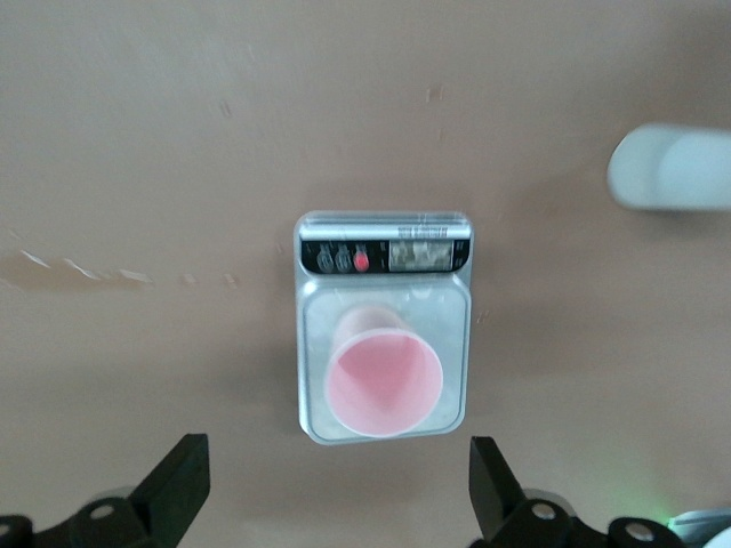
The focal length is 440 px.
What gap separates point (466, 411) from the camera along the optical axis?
447 millimetres

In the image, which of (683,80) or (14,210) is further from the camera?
(683,80)

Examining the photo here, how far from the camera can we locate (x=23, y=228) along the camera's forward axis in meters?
0.34

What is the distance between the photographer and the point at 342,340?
33.9 cm

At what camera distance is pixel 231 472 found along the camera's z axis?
0.43m

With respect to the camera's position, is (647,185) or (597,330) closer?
(647,185)

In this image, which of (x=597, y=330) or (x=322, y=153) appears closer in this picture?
(x=322, y=153)

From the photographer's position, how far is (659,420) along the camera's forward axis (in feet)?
1.60

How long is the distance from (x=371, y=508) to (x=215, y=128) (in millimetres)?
399

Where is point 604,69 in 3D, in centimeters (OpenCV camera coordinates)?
(19.8, -17.6, 36.8)

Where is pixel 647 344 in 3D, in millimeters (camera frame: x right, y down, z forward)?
(289, 68, 457)

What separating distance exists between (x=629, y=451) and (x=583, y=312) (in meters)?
0.19

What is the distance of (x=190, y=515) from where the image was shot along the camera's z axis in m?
0.13

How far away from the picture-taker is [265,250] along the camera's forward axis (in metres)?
0.37

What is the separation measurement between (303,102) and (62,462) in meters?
0.38

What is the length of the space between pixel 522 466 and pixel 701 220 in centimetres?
30.8

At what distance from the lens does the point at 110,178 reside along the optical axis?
13.19 inches

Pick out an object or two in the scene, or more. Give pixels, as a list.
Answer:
- pink cup (386, 383)
